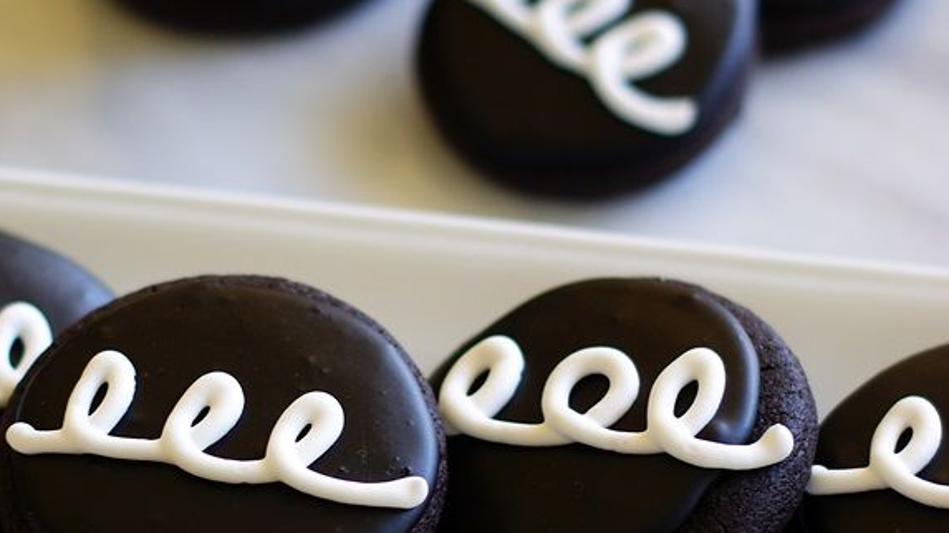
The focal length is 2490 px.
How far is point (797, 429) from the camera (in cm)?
34.9
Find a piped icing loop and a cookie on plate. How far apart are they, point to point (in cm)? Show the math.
Piped icing loop: pixel (209, 429), depth ≈ 34.8 cm
Cookie on plate: pixel (222, 469), depth ≈ 34.4 cm
Gap across the image ≈ 0.6 cm
Depth gap = 34.8 − 34.4 = 0.4 cm
Total distance = √(gap across the image² + depth gap²) = √(0.6² + 0.4²) = 0.7 cm
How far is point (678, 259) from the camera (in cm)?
38.9
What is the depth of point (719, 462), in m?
0.34
